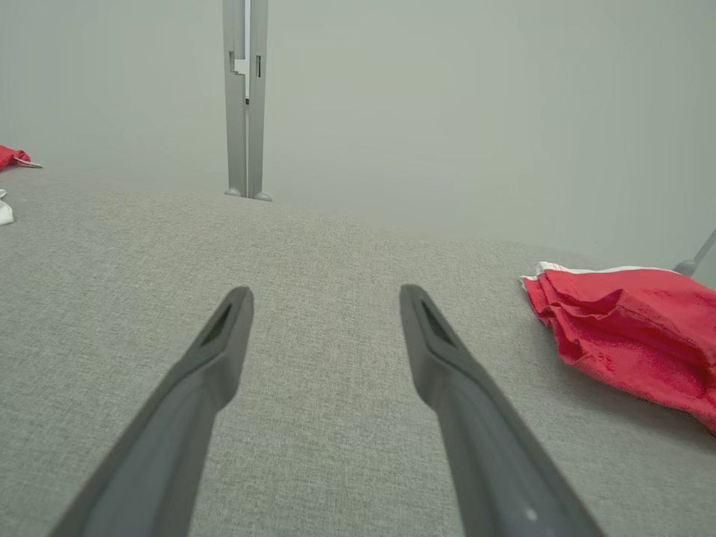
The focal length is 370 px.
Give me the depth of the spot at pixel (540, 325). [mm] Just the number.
323
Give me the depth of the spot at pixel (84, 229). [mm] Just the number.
314
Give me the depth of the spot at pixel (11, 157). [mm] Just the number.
437
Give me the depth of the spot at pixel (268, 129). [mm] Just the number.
718
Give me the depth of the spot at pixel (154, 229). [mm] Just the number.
334
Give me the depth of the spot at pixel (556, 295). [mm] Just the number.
327
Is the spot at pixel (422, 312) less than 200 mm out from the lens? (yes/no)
yes
